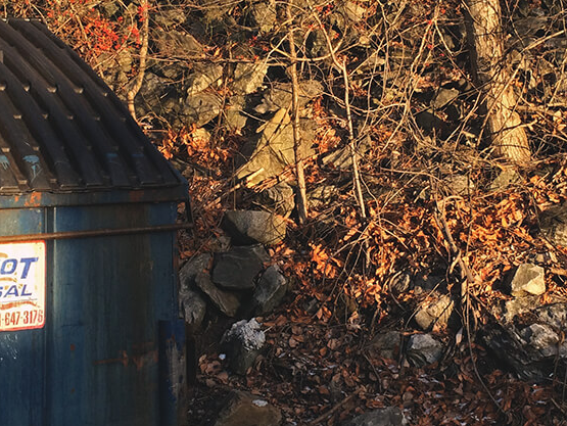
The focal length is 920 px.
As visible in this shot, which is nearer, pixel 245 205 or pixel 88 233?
pixel 88 233

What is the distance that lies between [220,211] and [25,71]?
387 cm

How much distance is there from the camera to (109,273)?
4.95m

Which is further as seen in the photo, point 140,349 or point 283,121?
point 283,121

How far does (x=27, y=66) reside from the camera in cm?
528

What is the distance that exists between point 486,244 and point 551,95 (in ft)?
7.63

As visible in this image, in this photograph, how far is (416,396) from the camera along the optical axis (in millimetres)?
6831

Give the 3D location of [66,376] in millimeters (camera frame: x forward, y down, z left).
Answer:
(4819, 813, 1080)

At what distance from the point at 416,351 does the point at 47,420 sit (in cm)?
322

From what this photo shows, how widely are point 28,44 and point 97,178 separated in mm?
1218

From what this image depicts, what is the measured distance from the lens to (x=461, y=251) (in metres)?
7.74

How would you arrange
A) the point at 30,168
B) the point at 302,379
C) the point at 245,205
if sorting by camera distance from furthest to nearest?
the point at 245,205, the point at 302,379, the point at 30,168

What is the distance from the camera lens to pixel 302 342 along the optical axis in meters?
7.61

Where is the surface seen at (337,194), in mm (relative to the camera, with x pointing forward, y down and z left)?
(8935, -180, -528)

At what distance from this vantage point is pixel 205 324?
7991 mm

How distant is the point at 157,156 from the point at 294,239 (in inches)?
140

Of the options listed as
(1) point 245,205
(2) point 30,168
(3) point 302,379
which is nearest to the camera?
(2) point 30,168

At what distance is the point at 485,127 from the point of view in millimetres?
9215

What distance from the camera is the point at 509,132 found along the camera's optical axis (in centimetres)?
907

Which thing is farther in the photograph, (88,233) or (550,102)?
(550,102)

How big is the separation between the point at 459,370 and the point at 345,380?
2.83 ft

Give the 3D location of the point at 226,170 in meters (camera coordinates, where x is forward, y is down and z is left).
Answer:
(9.77, -0.46, 0.60)

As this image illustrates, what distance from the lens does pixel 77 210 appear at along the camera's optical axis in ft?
15.8
